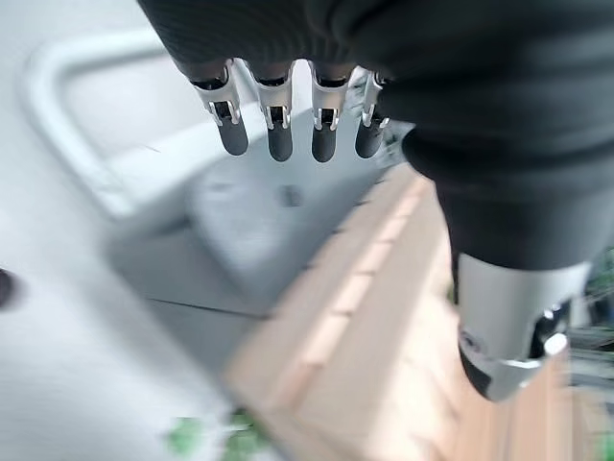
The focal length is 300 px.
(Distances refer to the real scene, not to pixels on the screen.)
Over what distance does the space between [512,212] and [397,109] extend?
0.110ft

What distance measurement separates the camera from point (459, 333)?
0.114 meters

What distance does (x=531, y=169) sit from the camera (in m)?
0.058

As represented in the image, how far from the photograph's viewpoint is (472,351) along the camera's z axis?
4.31 inches

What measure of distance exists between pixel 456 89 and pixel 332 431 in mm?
205

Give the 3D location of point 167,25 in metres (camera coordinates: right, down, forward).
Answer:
(-0.038, -0.057, 0.078)

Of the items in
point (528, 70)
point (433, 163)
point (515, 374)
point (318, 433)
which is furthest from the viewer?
point (318, 433)

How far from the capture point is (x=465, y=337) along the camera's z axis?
4.26 inches

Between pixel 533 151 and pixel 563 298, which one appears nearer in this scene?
pixel 533 151

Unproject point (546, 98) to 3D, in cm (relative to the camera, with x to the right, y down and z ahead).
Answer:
(3.8, -2.4, 5.0)

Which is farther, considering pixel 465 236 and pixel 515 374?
pixel 515 374

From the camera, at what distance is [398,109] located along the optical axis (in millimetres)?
65

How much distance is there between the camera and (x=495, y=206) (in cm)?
6.7

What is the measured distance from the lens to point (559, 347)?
0.316 feet

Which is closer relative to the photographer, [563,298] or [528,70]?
[528,70]

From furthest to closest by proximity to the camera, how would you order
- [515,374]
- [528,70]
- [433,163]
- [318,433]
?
[318,433], [515,374], [433,163], [528,70]

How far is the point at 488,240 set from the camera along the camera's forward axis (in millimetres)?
74

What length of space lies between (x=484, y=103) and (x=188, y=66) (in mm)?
88

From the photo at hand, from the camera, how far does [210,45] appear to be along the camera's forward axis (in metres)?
0.082

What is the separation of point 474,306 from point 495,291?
0.037 feet

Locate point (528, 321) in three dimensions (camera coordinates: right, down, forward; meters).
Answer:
(0.063, 0.022, 0.088)
